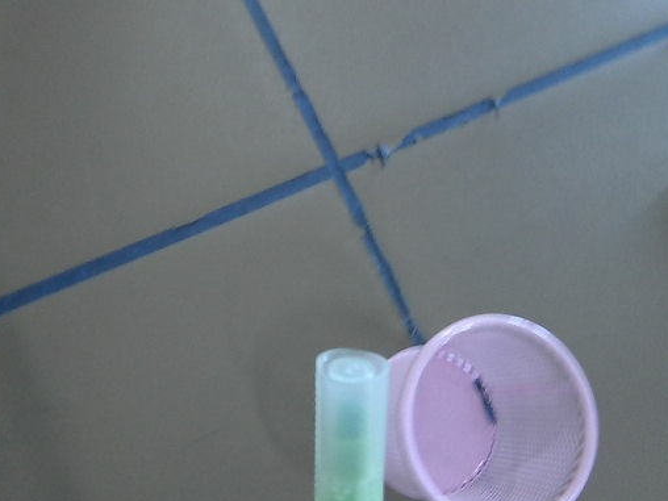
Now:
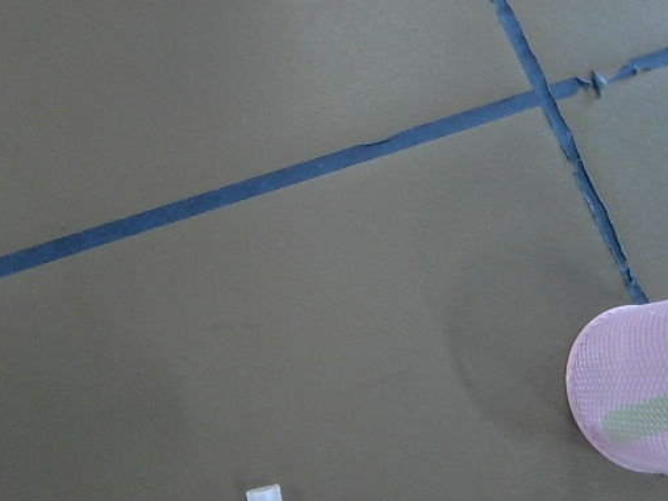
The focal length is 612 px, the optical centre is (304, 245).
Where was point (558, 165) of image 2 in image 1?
[348, 230]
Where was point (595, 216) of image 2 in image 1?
[381, 273]
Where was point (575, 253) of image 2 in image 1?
[364, 307]
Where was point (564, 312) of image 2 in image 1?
hidden
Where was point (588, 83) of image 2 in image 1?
[374, 154]
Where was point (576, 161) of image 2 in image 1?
[364, 225]
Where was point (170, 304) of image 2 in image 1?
[2, 387]
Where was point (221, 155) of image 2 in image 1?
[45, 248]
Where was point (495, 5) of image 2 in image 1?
[290, 92]
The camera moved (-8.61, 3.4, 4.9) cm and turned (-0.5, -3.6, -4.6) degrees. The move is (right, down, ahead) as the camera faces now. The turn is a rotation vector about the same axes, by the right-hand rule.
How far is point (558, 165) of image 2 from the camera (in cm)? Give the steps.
Match in image 1: (348, 230)
Lens distortion: small
Corrected for the turn = (348, 230) rotated by (0.5, 3.6, 4.6) degrees = (388, 230)
Parallax in x = 388 − 558 = -170 px
Pixels from centre = 388 − 304 = 84 px
Depth = (focal length × move right − pixels from centre × move ahead) ÷ parallax = (612 × (-8.61) − 84 × 4.9) ÷ (-170) = (-5269.32 − 411.6) ÷ (-170) = -5680.92 ÷ (-170) = 33.4 cm
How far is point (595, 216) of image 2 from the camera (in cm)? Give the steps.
Match in image 1: (381, 273)
Lens distortion: small
Corrected for the turn = (381, 273) rotated by (0.5, 3.6, 4.6) degrees = (418, 276)
Parallax in x = 418 − 595 = -177 px
Pixels from centre = 418 − 304 = 114 px
Depth = (focal length × move right − pixels from centre × move ahead) ÷ parallax = (612 × (-8.61) − 114 × 4.9) ÷ (-177) = (-5269.32 − 558.6) ÷ (-177) = -5827.92 ÷ (-177) = 32.9 cm
